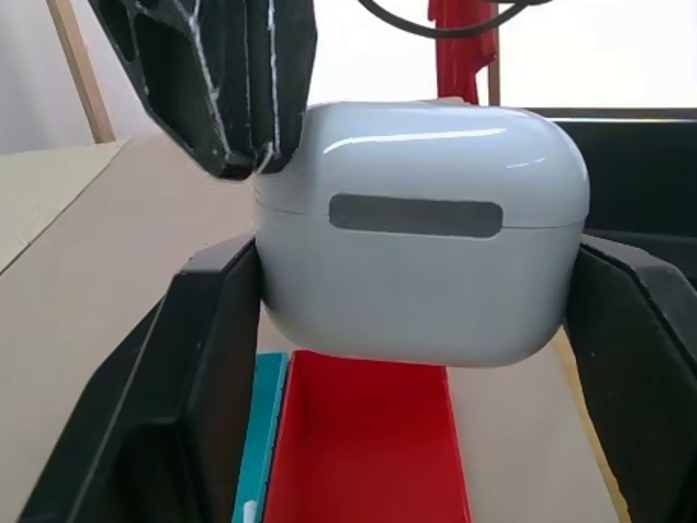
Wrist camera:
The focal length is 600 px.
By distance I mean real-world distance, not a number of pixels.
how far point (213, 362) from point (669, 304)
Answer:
Estimated: 5.4 cm.
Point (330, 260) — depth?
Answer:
About 8.9 cm.
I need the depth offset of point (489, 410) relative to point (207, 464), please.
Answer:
by 22.1 cm
